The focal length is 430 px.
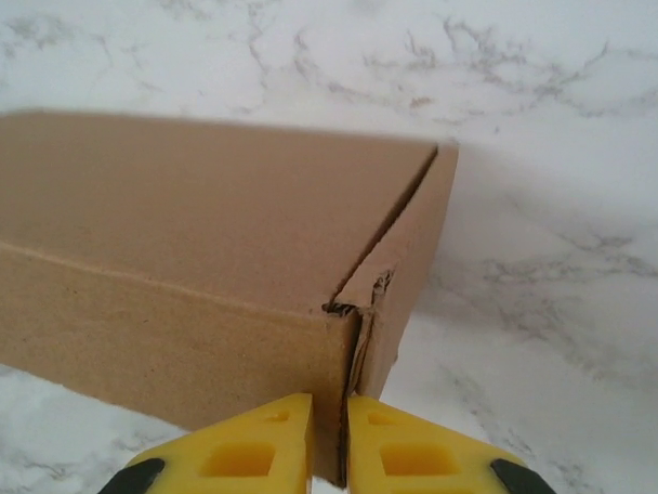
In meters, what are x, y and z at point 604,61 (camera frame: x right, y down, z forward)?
(0.155, -0.104, 0.239)

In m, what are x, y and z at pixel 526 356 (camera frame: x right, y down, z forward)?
(0.095, 0.053, 0.204)

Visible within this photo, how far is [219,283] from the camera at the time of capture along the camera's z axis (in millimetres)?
99

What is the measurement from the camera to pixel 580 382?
0.641ft

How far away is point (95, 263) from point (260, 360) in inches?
1.97

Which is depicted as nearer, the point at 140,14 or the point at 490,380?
the point at 490,380

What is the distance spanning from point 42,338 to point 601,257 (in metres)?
0.239

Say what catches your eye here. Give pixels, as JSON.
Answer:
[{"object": "paper box", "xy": [175, 206]}]

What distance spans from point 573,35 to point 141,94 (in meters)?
0.296

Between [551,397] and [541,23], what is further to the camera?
[541,23]

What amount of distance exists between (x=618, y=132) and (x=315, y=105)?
17.4 centimetres

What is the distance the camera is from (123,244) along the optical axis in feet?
0.385

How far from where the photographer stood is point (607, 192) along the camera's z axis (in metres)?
0.218

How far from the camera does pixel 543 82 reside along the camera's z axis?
24.5cm

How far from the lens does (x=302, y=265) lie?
10.6 centimetres

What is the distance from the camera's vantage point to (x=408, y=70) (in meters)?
0.270

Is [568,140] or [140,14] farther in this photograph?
[140,14]

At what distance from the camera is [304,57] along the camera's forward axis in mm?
295
